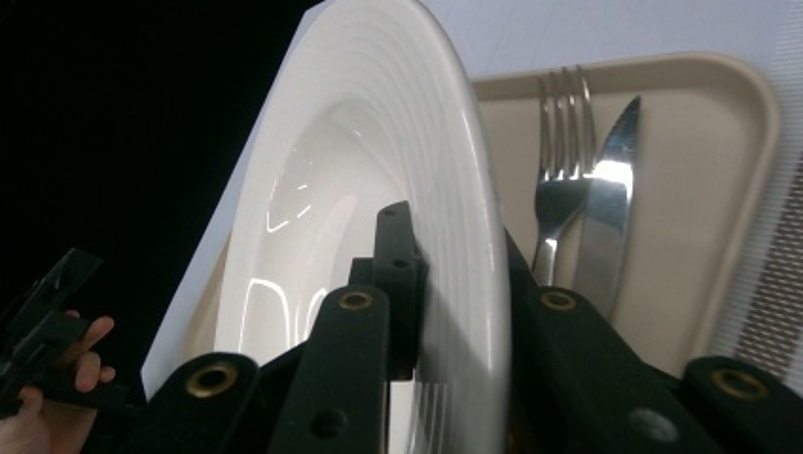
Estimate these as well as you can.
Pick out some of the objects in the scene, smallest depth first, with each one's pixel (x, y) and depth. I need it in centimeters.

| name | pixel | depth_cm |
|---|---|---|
| beige tray | [709, 127] | 13.3 |
| silver knife | [603, 239] | 14.5 |
| silver fork | [569, 154] | 16.8 |

